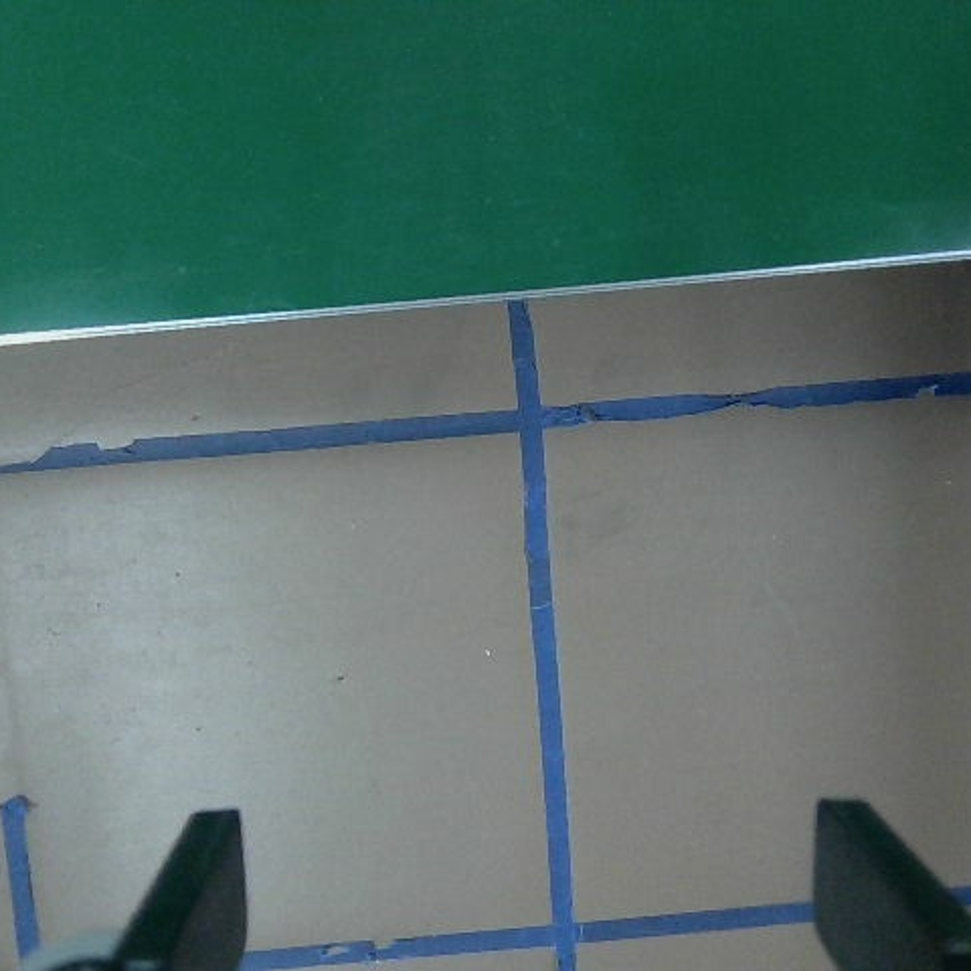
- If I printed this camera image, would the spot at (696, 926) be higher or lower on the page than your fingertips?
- Lower
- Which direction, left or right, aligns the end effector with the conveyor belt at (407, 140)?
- Left
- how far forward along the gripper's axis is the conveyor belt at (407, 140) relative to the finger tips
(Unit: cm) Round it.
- 20 centimeters
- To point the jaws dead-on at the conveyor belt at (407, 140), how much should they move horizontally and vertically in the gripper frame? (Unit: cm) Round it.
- 3 centimeters left, 16 centimeters up
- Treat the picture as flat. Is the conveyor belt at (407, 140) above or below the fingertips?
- Above
